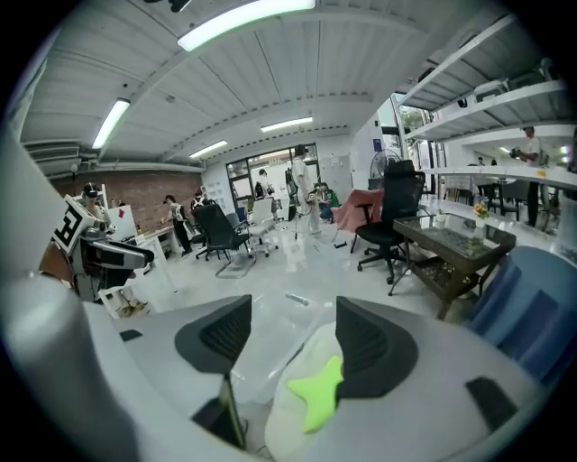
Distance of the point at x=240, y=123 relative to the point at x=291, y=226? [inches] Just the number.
113.6
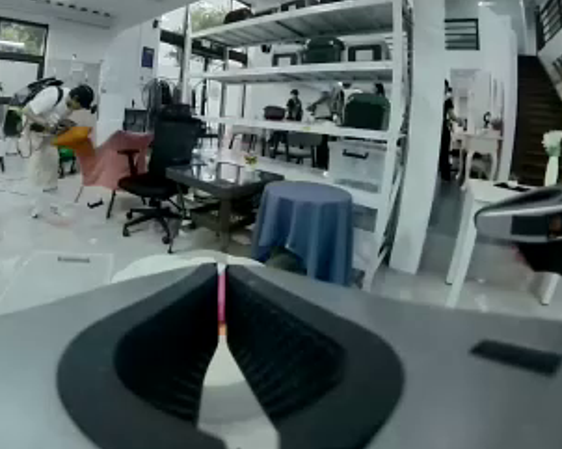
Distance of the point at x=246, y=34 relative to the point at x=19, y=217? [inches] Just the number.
110.9
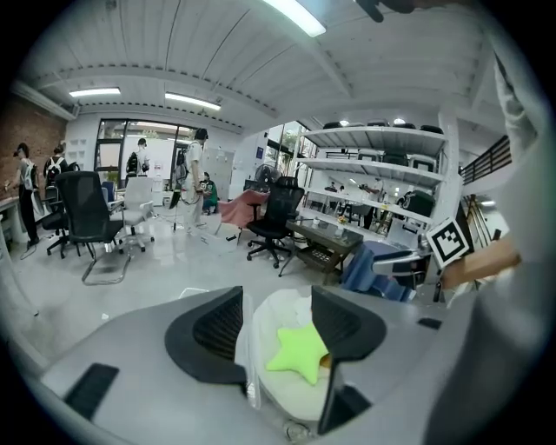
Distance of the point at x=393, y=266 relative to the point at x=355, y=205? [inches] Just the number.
81.2
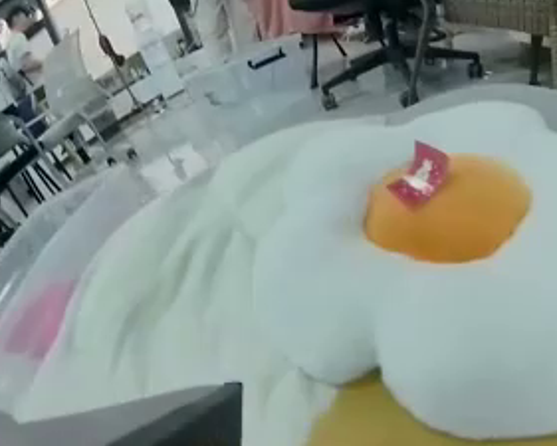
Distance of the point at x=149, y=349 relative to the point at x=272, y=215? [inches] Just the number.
7.1
